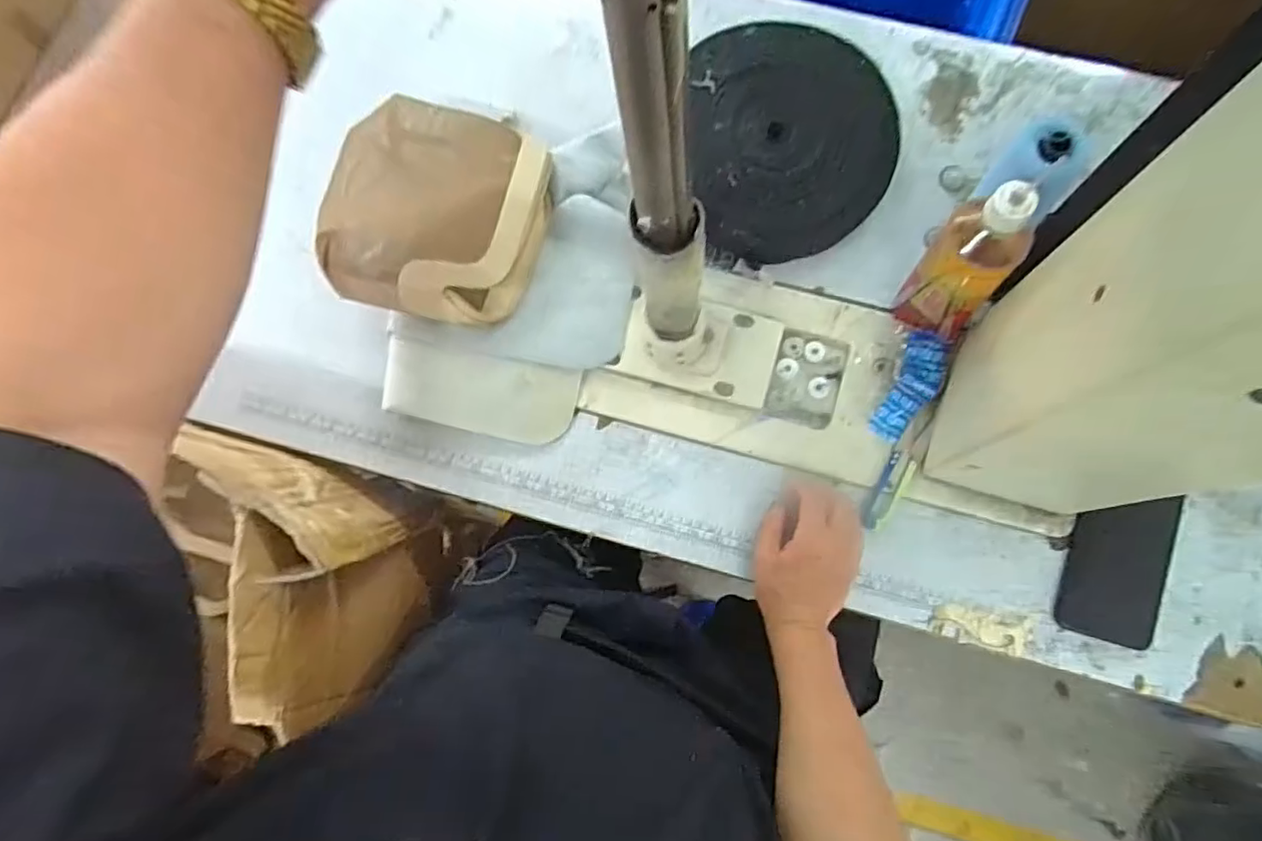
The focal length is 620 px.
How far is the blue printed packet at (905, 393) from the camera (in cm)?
58.5
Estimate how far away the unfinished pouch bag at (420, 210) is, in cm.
58.2
